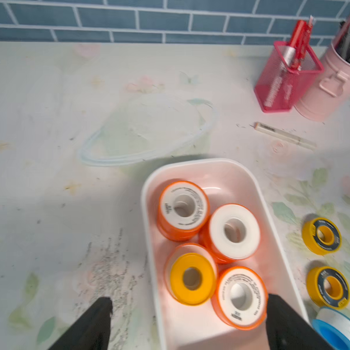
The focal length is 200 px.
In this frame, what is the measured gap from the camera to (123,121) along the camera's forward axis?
38.2 cm

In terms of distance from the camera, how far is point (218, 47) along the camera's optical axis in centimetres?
51.0

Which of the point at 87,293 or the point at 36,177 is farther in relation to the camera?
the point at 36,177

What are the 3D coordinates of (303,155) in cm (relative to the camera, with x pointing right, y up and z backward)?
(26.1, 3.5, -38.3)

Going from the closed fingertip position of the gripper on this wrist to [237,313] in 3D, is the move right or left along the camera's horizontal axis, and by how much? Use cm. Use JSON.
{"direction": "right", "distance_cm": 7.3}

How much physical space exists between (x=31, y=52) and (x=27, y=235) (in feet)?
1.20

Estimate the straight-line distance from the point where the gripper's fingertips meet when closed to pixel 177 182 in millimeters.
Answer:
190

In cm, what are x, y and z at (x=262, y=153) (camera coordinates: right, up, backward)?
(17.3, 3.9, -37.7)

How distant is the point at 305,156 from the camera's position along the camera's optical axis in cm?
38.3

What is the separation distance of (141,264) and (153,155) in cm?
17.0

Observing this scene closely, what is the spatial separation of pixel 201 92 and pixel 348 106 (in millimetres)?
367

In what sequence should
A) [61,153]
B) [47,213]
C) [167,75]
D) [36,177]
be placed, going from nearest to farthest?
[47,213]
[36,177]
[61,153]
[167,75]

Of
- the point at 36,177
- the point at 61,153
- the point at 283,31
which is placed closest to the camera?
the point at 36,177

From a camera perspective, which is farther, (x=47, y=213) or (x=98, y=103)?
(x=98, y=103)

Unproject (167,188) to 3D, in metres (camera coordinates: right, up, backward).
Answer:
(-0.009, -0.019, -0.272)

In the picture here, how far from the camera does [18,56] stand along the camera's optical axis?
437 mm

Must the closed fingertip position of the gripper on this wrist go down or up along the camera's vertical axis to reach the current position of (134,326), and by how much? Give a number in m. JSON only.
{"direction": "down", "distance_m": 0.126}

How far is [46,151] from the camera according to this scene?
0.34 meters

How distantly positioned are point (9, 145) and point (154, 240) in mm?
284

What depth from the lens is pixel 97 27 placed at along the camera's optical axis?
480mm

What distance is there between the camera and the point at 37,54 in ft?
1.45

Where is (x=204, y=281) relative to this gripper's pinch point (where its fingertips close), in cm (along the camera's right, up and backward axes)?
(3.1, -6.8, -14.1)

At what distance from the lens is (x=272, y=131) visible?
39.5 cm

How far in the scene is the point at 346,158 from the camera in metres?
0.39

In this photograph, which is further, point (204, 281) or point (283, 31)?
point (283, 31)

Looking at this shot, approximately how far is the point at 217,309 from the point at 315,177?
297mm

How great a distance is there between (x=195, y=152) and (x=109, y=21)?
357 millimetres
